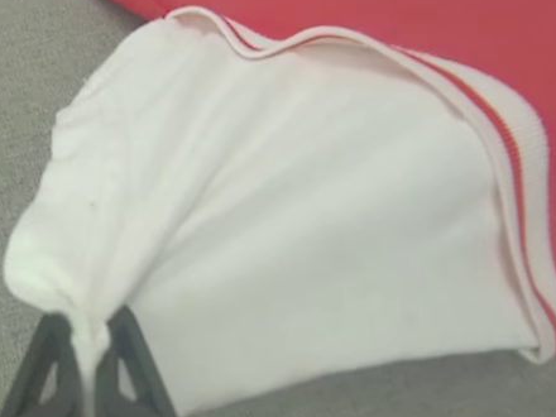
The spot at 420,387 appears at a camera distance of 19.7 cm.
Going straight from the spot at 255,284 to the spot at 306,268 covers 1.3 cm.
Looking at the spot at 360,202 and the spot at 286,415, the one further back is the spot at 286,415.
Going straight from the spot at 420,387 to the spot at 421,85 covers 9.0 cm.
